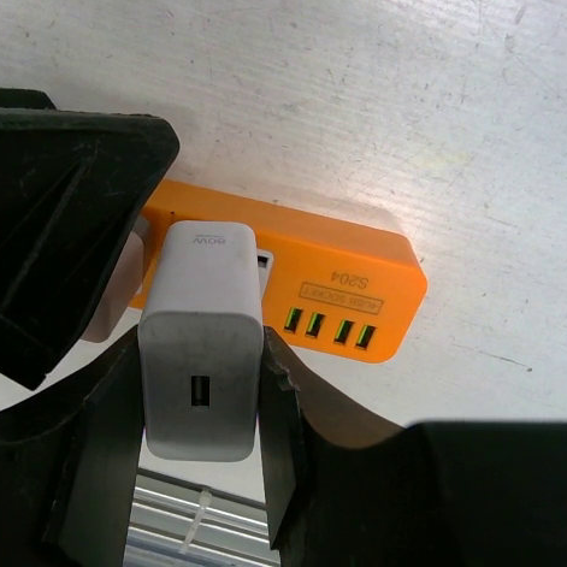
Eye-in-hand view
Operator: If the wrist camera were rolled a half turn about its viewing axis before the shot, which side of the white plug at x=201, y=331 would the power strip appear on, left or right?
Options: right | left
Robot: left
Operator: Splitting the image with a vertical line between the power strip and the white plug, is the power strip in the right or left part?
Options: right | left
Robot: right
